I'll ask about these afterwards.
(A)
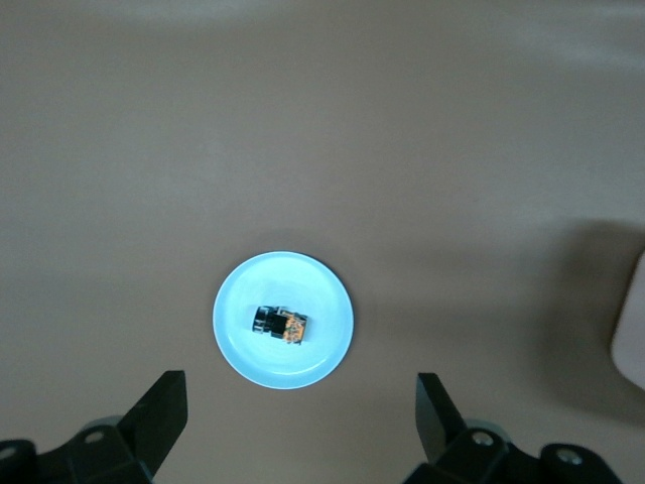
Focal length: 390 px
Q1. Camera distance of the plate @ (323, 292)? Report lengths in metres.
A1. 0.525 m

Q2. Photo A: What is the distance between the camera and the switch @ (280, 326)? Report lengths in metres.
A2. 0.505 m

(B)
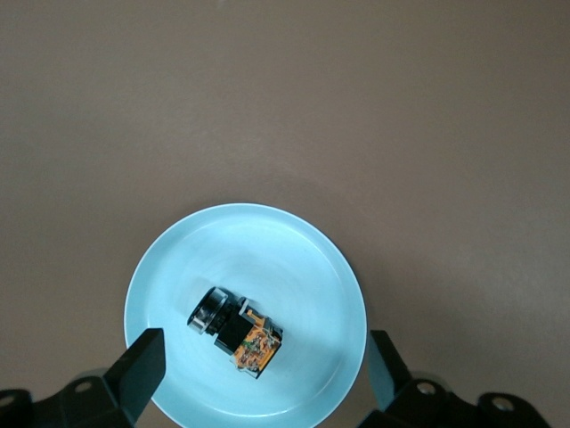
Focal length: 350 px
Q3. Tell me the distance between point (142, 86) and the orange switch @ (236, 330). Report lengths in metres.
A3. 0.211 m

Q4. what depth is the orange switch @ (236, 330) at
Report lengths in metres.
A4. 0.249 m

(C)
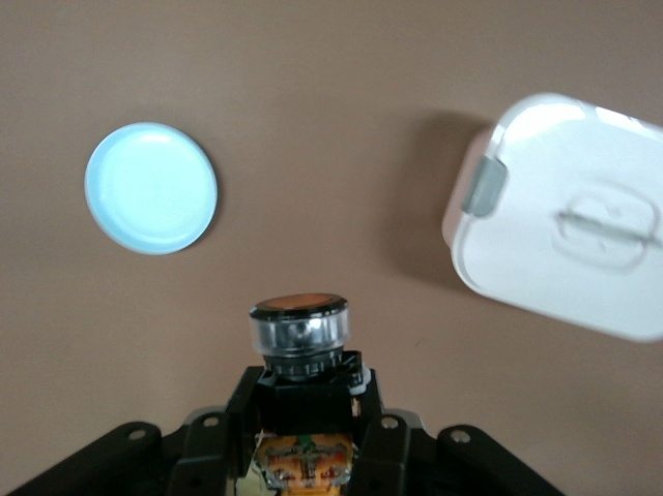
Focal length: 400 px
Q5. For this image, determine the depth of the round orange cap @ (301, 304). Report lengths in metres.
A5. 0.136 m

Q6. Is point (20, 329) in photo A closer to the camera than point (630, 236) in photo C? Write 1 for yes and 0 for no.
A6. 0

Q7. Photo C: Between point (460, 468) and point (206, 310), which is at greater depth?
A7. Point (206, 310)

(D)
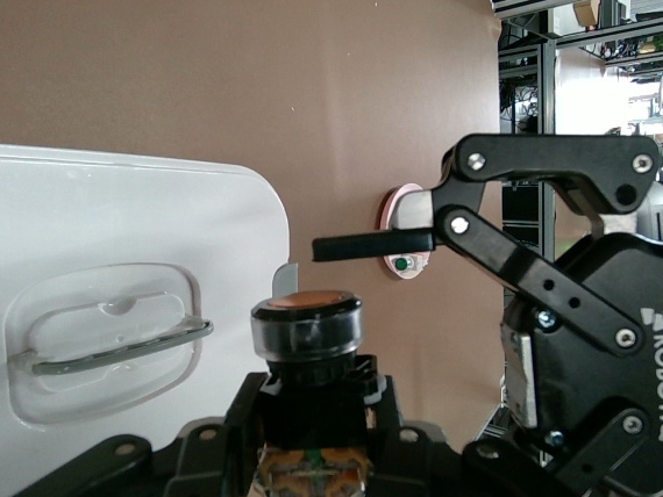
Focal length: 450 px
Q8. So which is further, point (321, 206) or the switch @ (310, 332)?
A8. Point (321, 206)

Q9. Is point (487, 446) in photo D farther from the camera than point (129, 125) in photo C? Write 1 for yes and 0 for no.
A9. 0

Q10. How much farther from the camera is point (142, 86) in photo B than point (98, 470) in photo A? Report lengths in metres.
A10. 0.197 m

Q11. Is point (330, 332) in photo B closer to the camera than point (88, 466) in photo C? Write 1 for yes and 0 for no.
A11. 0

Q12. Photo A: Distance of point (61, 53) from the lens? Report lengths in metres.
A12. 0.525 m

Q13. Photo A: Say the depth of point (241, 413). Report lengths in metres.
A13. 0.550 m

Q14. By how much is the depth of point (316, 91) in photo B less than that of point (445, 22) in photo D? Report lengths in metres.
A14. 0.677 m

